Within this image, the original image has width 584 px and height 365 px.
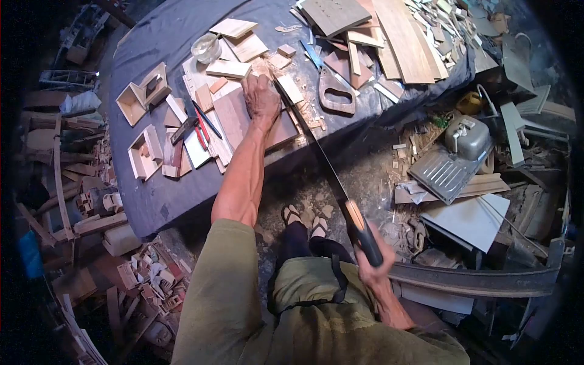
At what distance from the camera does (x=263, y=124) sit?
36.5 centimetres

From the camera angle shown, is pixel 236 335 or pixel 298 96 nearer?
pixel 236 335

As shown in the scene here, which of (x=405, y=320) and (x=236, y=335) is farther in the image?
(x=405, y=320)

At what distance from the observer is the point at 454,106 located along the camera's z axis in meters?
1.149

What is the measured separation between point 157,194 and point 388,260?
65.7cm

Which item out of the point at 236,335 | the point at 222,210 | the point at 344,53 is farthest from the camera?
the point at 344,53

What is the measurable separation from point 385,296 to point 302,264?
0.304 meters

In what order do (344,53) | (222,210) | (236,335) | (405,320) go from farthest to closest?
(344,53), (405,320), (222,210), (236,335)

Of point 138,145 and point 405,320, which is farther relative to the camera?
point 138,145

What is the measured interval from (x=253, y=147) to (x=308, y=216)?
991 mm

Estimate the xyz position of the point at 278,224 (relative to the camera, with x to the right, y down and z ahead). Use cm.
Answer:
(-13.5, 30.2, 126.5)

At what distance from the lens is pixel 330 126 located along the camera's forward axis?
0.474 m

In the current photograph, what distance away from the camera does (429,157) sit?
45.48 inches

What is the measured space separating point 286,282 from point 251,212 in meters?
0.338

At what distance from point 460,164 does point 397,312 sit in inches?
47.58

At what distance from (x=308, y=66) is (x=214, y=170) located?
0.399 metres

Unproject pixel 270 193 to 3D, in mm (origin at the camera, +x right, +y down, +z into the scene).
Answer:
(-188, 87, 1268)

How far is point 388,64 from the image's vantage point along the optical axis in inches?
17.56

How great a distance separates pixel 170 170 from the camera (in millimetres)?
447

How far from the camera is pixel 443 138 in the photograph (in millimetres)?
1122

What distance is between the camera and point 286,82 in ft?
1.389

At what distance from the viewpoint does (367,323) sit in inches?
7.94

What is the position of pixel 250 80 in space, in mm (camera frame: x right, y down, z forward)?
(-111, -234, 377)
